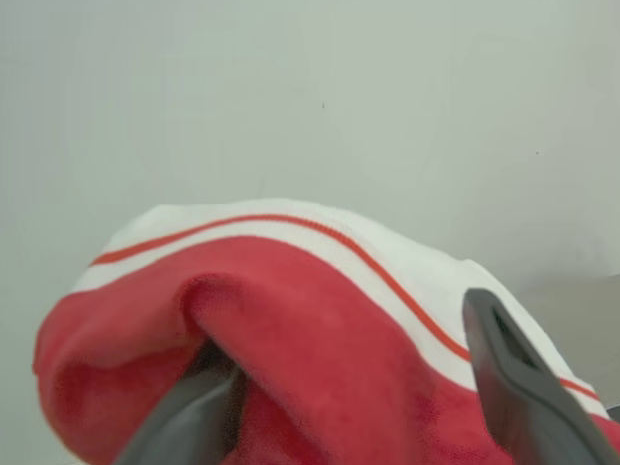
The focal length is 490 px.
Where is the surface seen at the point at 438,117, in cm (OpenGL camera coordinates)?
(22.3, 19.8, -83.8)

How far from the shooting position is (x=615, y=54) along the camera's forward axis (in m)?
1.037

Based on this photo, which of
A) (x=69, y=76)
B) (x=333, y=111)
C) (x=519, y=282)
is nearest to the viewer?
(x=69, y=76)

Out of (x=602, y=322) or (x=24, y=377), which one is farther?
(x=602, y=322)

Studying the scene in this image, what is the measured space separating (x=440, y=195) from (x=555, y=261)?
1.648 ft

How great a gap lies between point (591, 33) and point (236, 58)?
30.58 inches

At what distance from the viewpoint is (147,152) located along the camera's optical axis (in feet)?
2.023

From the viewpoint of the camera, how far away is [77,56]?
54.8 cm

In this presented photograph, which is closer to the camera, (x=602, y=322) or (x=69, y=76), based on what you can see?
(x=69, y=76)

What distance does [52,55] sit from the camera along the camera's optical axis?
53.6 centimetres

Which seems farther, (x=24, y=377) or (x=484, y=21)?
(x=484, y=21)

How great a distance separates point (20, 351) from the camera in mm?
608

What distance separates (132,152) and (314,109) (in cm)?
25.7

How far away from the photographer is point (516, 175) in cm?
100.0

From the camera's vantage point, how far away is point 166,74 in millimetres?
600

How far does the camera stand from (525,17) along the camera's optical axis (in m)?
0.867

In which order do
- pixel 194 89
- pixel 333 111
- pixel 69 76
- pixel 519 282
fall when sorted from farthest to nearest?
pixel 519 282 > pixel 333 111 > pixel 194 89 > pixel 69 76

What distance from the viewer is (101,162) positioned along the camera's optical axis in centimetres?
59.3

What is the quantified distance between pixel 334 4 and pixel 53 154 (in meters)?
0.405

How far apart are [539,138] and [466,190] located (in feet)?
0.720

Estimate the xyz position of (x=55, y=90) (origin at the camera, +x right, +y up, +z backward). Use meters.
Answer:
(-0.270, 0.151, -0.548)

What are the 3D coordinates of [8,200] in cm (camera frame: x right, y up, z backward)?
(-32.8, 3.4, -55.5)

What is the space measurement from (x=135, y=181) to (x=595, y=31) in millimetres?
950
